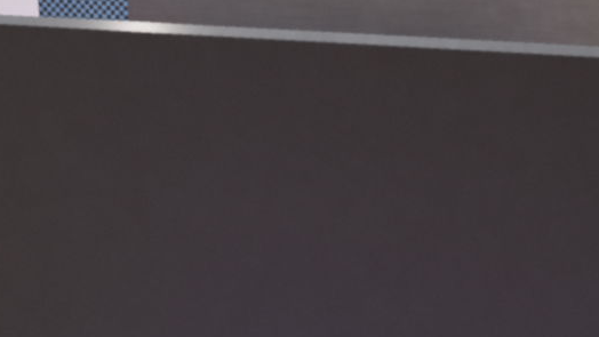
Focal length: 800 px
<question>what's the real distance pixel <134, 190> to pixel <119, 2>
Options: 692 mm | 1100 mm</question>
<answer>1100 mm</answer>
<question>between pixel <413, 22> and pixel <9, 195> which is further from camera
Options: pixel <413, 22> | pixel <9, 195></question>
<answer>pixel <413, 22></answer>
<question>Which is the more faraway one, pixel <462, 96> or pixel <119, 2>?
Options: pixel <462, 96> | pixel <119, 2></question>
<answer>pixel <119, 2></answer>
<question>Looking at this photo, is pixel <370, 14> or pixel <238, 190> farther from where the picture was taken?
Options: pixel <370, 14> | pixel <238, 190></question>
<answer>pixel <370, 14></answer>
<question>I need to know if pixel <134, 190> is closer than 820 mm to the camera.
Options: No | Yes</question>
<answer>Yes</answer>
<question>Distance between pixel <9, 195> and pixel <413, 22> please
Options: 415 mm | 721 mm</question>
<answer>415 mm</answer>
